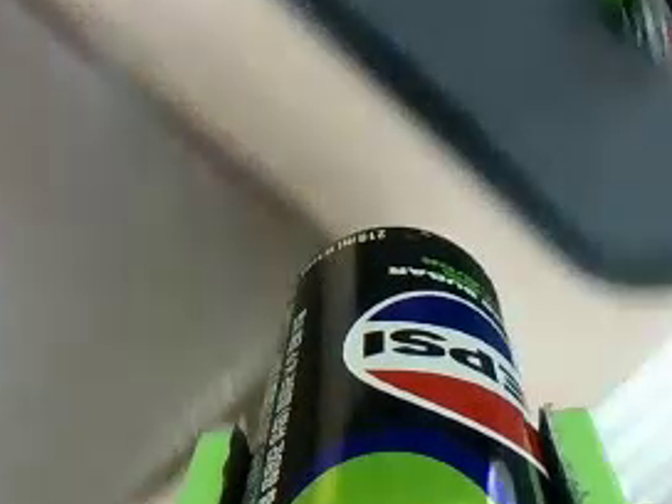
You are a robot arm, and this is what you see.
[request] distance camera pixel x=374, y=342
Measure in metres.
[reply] 0.137 metres.
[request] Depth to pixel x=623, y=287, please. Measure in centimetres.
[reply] 36.2 centimetres.
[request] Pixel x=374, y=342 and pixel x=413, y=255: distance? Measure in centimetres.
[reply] 3.6 centimetres.
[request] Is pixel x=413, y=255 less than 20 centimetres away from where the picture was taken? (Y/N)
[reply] Y.
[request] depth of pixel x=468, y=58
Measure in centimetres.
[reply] 32.4 centimetres.
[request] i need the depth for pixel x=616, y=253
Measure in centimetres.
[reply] 36.5 centimetres.
